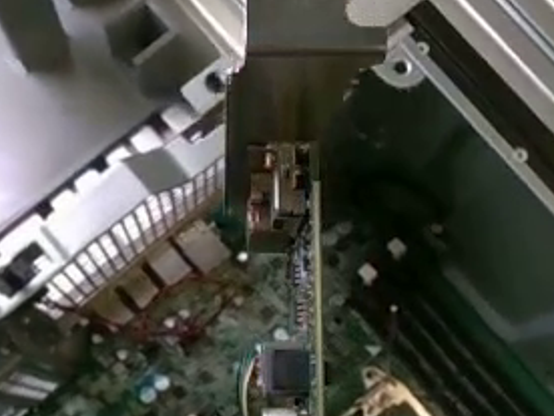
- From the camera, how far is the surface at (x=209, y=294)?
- Roughly 40.9 cm.
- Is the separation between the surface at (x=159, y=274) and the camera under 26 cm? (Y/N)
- N.
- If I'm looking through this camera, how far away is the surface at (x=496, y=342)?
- Roughly 41.2 cm.
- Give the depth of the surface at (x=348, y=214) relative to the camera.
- Roughly 42.5 cm.
